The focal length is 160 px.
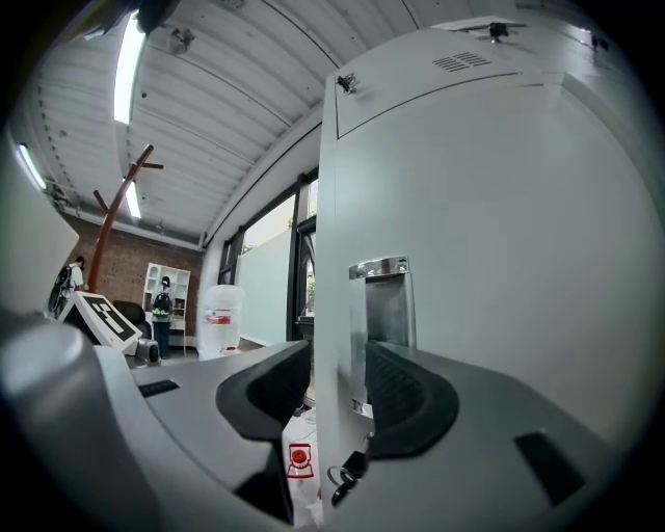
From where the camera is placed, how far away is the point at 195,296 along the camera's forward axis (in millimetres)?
2722

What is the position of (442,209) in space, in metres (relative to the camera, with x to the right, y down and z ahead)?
(0.069, -0.035, 0.087)

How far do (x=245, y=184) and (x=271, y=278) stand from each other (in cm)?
129.1

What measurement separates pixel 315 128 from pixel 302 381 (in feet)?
5.498

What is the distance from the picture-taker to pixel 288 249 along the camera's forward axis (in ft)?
5.020

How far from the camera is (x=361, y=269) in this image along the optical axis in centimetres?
11.5

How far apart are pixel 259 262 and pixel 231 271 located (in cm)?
91.0

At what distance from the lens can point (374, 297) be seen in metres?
0.105

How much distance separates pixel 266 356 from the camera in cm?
6.9

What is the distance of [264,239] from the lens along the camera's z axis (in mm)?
1973

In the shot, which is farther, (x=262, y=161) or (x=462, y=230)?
(x=262, y=161)

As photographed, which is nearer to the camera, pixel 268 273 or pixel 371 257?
pixel 371 257

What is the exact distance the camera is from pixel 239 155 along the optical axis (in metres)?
1.512

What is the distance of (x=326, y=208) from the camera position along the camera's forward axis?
6.14 inches

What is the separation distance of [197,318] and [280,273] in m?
2.840

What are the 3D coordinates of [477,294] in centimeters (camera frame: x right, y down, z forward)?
(7.6, 1.6, 6.6)

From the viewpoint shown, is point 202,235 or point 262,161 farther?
point 202,235

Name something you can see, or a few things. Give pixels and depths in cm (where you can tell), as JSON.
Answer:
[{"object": "handle", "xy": [381, 300], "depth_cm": 10.1}, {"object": "door", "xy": [488, 260]}, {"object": "keys", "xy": [343, 478]}]
